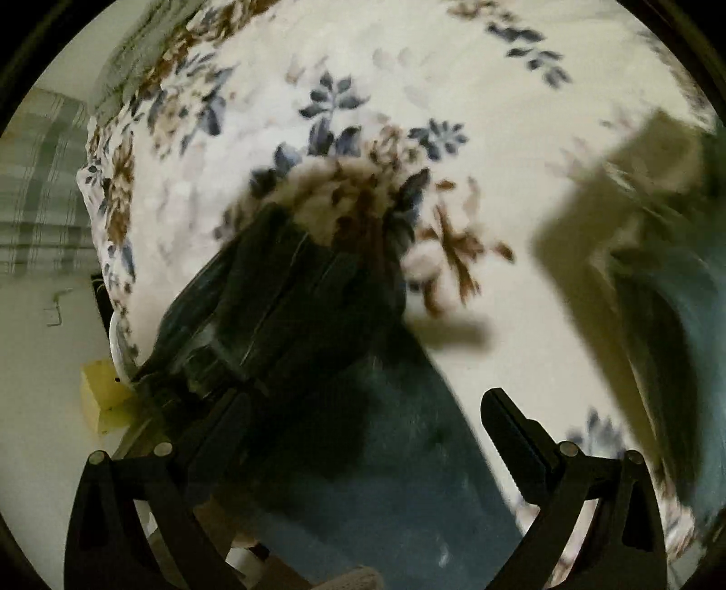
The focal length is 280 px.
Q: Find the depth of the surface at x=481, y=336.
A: The surface at x=481, y=336 sits about 5.9 inches away.
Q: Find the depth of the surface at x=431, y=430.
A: The surface at x=431, y=430 sits about 6.1 inches away.
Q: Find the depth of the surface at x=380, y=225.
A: The surface at x=380, y=225 sits about 6.1 inches away.
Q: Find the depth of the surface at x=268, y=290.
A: The surface at x=268, y=290 sits about 6.5 inches away.
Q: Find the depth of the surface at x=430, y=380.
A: The surface at x=430, y=380 sits about 6.2 inches away.
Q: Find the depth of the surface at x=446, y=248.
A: The surface at x=446, y=248 sits about 5.9 inches away.
